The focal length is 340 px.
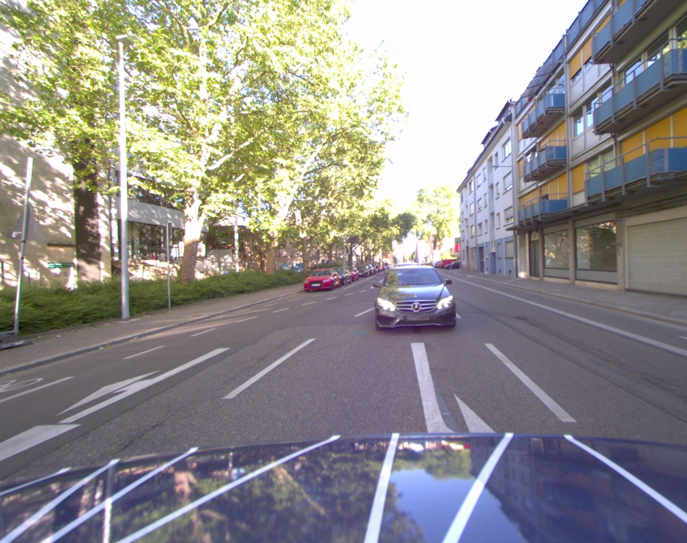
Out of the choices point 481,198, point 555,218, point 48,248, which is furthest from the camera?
point 481,198

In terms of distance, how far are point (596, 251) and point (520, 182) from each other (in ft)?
24.4

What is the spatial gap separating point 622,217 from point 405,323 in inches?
443

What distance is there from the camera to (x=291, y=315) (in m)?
12.0

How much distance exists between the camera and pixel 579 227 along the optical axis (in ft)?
49.2

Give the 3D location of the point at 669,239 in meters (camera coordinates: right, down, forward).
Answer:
(10.76, -1.04, 9.43)

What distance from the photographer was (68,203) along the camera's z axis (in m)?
19.2

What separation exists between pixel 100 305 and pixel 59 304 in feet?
3.42

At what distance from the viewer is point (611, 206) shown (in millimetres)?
11979

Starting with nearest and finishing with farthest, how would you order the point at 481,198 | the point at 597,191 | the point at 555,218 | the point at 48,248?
the point at 597,191, the point at 555,218, the point at 48,248, the point at 481,198

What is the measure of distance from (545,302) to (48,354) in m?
14.5

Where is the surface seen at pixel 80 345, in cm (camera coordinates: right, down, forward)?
(-597, 172, 900)

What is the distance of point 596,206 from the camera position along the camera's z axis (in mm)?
11751

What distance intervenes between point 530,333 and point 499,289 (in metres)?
11.6

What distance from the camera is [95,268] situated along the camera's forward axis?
20.6 metres

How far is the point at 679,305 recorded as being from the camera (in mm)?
8720

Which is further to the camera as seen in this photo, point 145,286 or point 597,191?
point 145,286

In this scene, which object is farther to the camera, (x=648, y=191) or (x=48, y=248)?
(x=48, y=248)

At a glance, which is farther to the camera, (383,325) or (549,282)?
(549,282)

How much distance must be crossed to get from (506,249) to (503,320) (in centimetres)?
2098

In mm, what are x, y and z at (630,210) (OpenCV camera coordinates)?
(10891, -2307, 11072)

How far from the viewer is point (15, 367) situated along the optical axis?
24.1 feet

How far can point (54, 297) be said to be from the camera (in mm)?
11472
